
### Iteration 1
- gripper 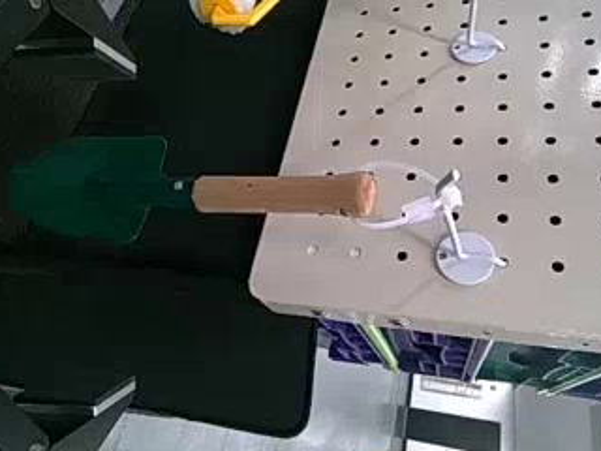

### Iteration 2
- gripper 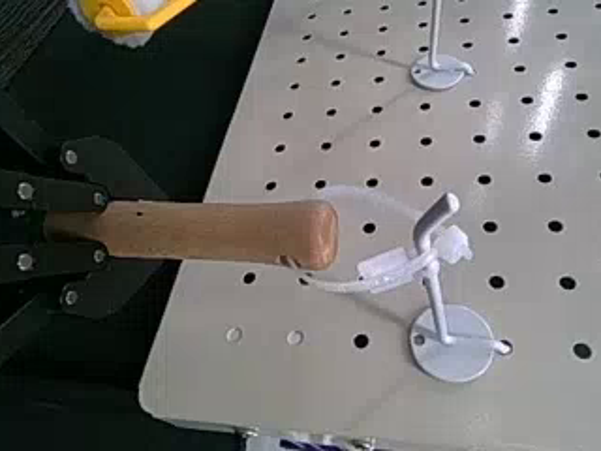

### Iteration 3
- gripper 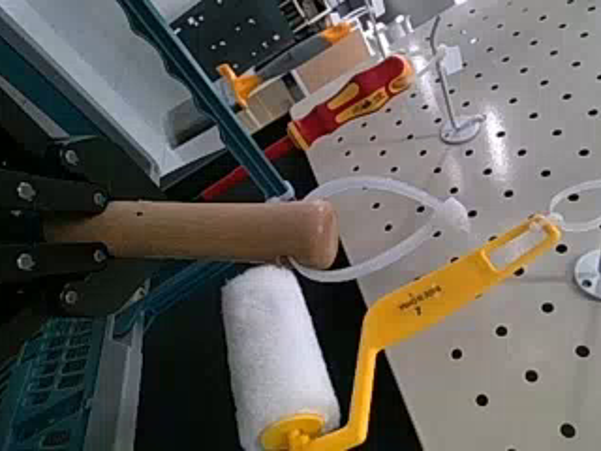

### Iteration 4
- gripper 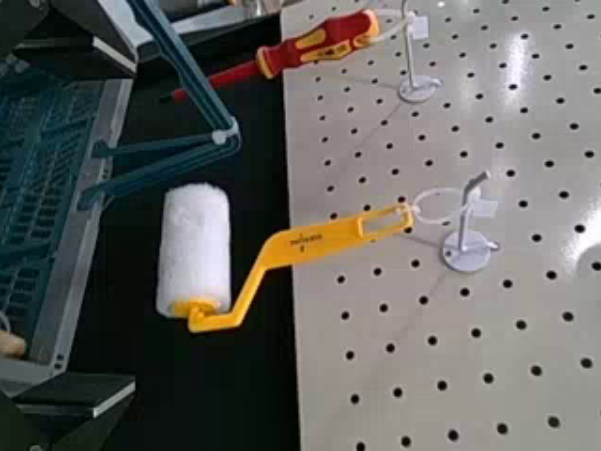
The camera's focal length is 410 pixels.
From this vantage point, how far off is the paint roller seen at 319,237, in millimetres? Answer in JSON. {"result_mm": 244}
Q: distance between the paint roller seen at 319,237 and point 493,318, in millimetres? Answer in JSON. {"result_mm": 129}
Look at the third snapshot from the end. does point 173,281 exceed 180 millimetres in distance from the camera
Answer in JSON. {"result": true}
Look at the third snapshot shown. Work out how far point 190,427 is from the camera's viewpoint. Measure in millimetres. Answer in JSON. {"result_mm": 316}
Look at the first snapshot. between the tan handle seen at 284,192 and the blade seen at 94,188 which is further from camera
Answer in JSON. {"result": "blade"}
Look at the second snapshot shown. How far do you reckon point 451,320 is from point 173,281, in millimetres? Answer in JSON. {"result_mm": 150}
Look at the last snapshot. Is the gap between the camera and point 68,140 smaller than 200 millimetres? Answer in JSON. {"result": false}
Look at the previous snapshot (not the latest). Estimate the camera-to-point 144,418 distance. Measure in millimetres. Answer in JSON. {"result_mm": 345}
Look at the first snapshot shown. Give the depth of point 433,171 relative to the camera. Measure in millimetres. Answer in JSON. {"result_mm": 265}
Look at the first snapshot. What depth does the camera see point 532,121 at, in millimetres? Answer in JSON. {"result_mm": 258}
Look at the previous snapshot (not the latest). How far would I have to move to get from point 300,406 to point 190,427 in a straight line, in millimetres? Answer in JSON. {"result_mm": 196}
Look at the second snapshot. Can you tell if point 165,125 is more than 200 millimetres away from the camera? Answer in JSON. {"result": true}
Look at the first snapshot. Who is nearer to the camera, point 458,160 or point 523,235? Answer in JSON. {"result": "point 523,235"}
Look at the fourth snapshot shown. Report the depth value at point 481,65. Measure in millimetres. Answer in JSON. {"result_mm": 364}
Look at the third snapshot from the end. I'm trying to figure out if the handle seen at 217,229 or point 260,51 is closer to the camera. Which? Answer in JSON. {"result": "handle seen at 217,229"}
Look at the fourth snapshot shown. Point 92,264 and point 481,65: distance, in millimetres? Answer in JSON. {"result_mm": 431}
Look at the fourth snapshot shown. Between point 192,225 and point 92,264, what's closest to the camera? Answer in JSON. {"result": "point 192,225"}
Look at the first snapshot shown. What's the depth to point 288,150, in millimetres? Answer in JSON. {"result_mm": 311}
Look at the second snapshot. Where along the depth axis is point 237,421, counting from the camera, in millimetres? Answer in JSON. {"result_mm": 166}
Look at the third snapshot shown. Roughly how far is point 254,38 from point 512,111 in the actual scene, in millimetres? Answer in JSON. {"result_mm": 4544}
